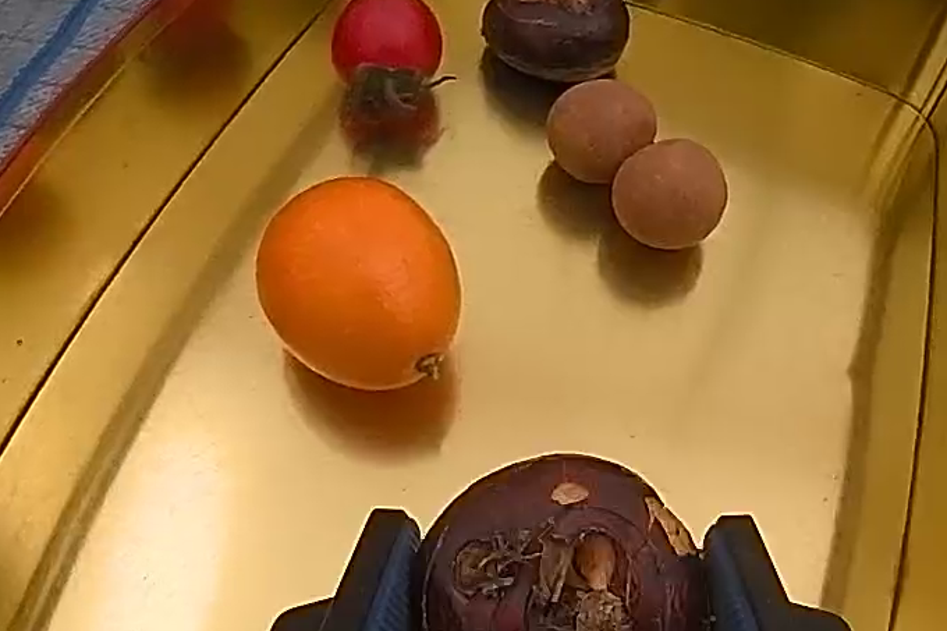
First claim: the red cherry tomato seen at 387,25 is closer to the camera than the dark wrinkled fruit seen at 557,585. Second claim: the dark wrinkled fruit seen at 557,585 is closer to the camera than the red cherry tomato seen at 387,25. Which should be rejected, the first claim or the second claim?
the first claim

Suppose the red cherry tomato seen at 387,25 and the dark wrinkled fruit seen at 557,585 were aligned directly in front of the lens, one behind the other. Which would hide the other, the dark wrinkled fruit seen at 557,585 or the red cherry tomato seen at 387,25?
the dark wrinkled fruit

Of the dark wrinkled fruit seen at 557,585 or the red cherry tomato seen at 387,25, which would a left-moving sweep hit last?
the red cherry tomato

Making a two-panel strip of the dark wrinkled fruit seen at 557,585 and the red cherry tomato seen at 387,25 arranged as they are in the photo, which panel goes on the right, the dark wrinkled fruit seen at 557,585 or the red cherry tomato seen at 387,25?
the dark wrinkled fruit

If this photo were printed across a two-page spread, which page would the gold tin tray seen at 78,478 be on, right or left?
left

